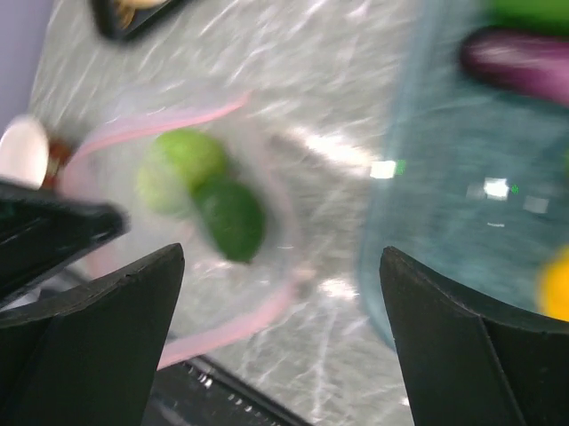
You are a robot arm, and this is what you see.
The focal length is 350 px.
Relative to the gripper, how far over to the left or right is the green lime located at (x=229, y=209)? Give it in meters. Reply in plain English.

The sideways correction needed to align the end effector with the green lime located at (x=229, y=209) is 0.054 meters to the left.

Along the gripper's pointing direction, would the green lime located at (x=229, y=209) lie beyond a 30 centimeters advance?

no

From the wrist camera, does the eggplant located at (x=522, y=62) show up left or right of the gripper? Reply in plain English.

Aligning the TCP with the eggplant located at (x=522, y=62) requires a shift to the right.

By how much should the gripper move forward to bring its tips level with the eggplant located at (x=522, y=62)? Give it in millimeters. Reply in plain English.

For the fingertips to be even with the eggplant located at (x=522, y=62), the arm must advance 170 millimeters.

